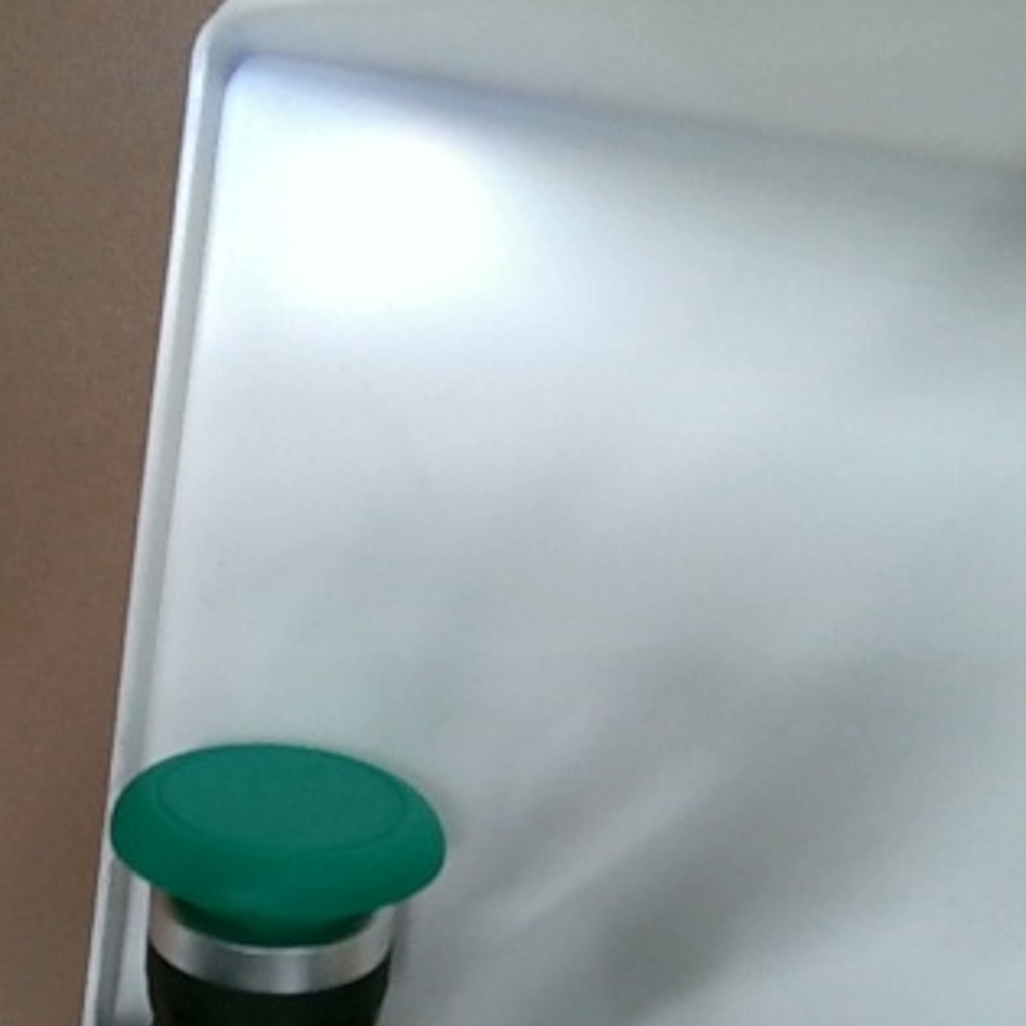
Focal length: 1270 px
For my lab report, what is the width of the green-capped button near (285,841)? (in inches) roughly 1.5 in
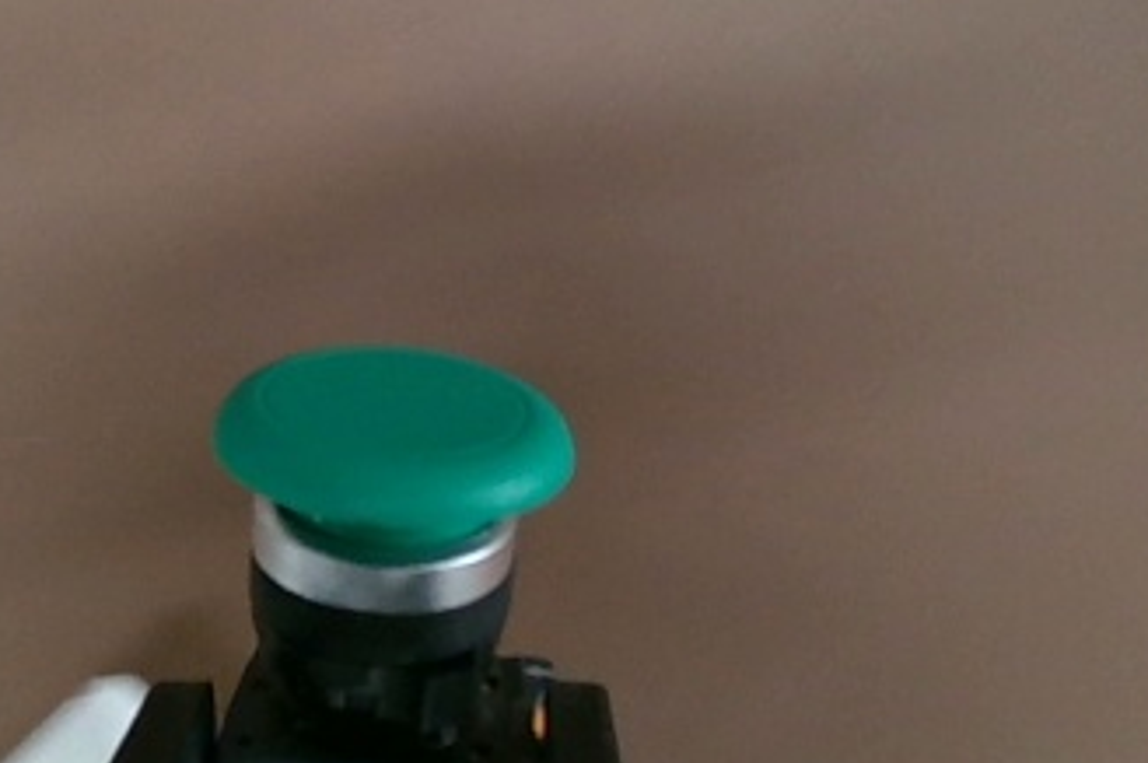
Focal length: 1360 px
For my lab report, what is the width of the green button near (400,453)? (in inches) roughly 1.5 in
